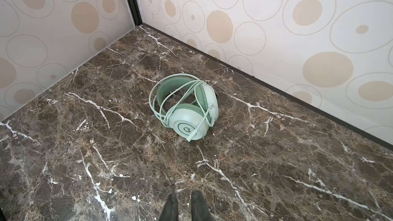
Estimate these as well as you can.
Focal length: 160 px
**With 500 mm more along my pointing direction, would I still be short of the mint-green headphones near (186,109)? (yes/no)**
no

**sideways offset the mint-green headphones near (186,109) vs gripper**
8 mm to the right

